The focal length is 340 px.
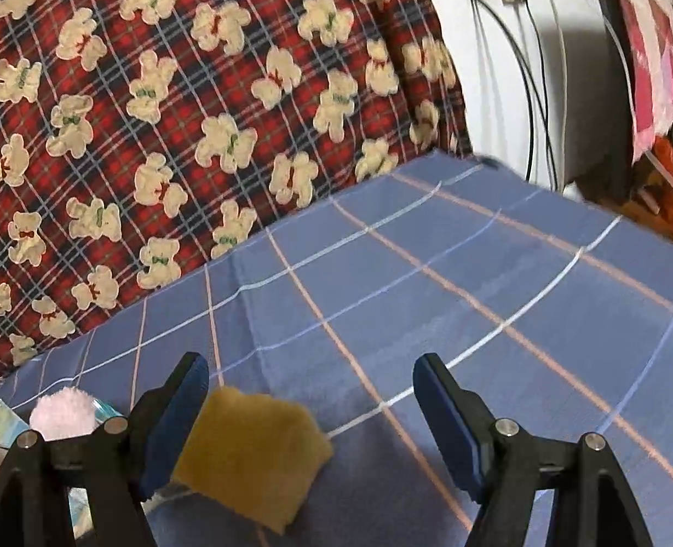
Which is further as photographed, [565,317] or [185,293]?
[185,293]

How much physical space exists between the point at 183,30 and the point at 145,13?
2.18 inches

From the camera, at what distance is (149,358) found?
28.0 cm

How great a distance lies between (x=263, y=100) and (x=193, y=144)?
9.8cm

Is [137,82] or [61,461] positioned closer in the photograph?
[61,461]

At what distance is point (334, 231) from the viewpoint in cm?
36.3

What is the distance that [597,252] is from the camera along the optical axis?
206mm

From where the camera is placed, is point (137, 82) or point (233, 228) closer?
point (137, 82)

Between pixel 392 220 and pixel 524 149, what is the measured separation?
1.364 feet

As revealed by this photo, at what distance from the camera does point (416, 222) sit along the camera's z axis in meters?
0.327

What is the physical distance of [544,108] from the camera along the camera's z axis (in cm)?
51.3

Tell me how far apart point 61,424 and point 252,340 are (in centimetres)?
16.2

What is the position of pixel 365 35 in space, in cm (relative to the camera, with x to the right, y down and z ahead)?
(4.4, -31.0, 35.9)

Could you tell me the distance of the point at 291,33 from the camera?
1.067 feet

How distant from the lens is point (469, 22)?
1.338ft

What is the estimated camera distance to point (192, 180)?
363mm

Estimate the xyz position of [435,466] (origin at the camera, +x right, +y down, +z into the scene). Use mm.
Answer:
(50, 94, 141)
